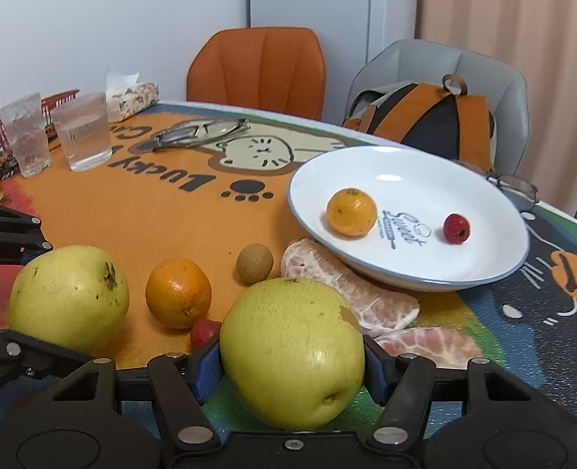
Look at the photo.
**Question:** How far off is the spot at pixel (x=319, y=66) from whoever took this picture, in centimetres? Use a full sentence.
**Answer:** The estimated depth of the spot at pixel (x=319, y=66) from the camera is 95.6 cm.

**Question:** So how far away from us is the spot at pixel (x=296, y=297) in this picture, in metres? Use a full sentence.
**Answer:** From the lens, the spot at pixel (x=296, y=297) is about 0.118 m away.

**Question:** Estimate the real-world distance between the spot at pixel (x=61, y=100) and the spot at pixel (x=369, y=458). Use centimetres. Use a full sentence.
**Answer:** The distance of the spot at pixel (x=61, y=100) from the spot at pixel (x=369, y=458) is about 81.0 cm.

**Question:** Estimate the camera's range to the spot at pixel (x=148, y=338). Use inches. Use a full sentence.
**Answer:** The spot at pixel (x=148, y=338) appears at a camera distance of 7.6 in.

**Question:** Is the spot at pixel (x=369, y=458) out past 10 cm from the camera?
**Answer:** No

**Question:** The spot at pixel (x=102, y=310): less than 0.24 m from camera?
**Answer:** Yes

